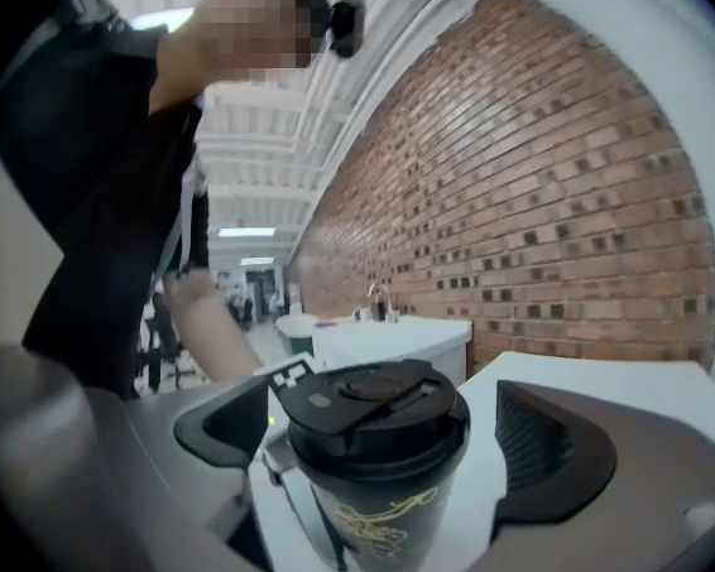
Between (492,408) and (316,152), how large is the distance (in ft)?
9.452

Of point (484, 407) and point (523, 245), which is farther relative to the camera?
point (523, 245)

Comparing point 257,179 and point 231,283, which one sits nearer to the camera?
point 257,179

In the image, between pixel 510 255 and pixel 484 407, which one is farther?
pixel 510 255

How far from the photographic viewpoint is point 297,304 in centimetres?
439.7

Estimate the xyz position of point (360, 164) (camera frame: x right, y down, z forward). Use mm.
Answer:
(10, -1051, 1501)

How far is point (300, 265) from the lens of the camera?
4643 millimetres

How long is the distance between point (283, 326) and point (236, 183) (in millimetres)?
2382

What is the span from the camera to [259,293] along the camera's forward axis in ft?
14.517

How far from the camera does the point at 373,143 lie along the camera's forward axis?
1.290 m

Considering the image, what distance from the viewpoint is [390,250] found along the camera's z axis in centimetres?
119.9

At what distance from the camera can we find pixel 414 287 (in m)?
1.016

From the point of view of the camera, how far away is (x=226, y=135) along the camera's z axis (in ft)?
5.325

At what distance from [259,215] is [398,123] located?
365.1 centimetres

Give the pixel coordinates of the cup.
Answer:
[373,520]

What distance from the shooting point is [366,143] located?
1.378 metres

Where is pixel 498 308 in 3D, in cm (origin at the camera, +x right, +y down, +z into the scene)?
(51.4, 8.4, 59.0)

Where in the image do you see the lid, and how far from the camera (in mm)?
(370, 407), 68 mm

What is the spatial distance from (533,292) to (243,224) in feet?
15.749
